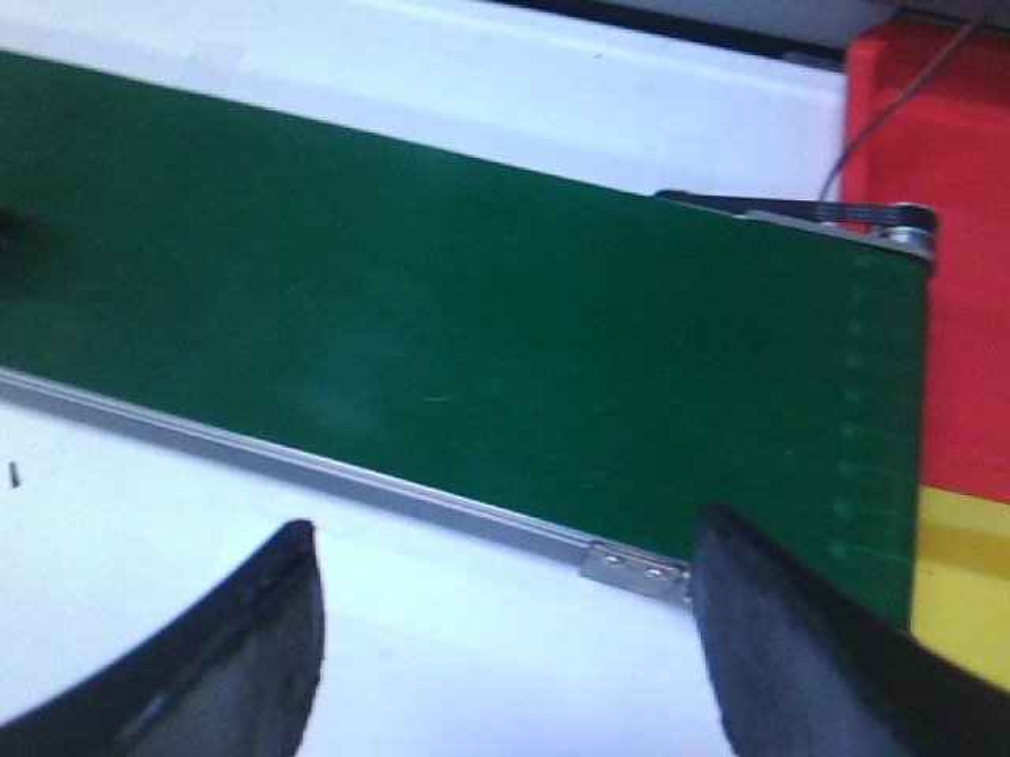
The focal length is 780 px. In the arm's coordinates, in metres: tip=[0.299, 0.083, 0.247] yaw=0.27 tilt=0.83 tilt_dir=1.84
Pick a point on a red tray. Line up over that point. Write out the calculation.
Red tray: at (987, 300)
Where the gripper would land: (521, 691)
Gap right in the image ≈ 0.239 m
Gap up in the image ≈ 0.177 m
Image right, in the arm's axes = (cos(yaw), sin(yaw)) = (cos(0.27), sin(0.27)) = (0.964, 0.267)
Image up, in the arm's axes = (-sin(yaw), cos(yaw)) = (-0.267, 0.964)
Move = gap right · image right + gap up · image up = 0.239 · (0.964, 0.267) + 0.177 · (-0.267, 0.964) = (0.183, 0.234) m
Goal = tip + move = (0.299, 0.083) + (0.183, 0.234) = (0.482, 0.317) m
Length of the move = √(0.183² + 0.234²) = 0.297 m
Lined up to begin with (within 0.02 m)? 0.297 ≥ 0.02, so no
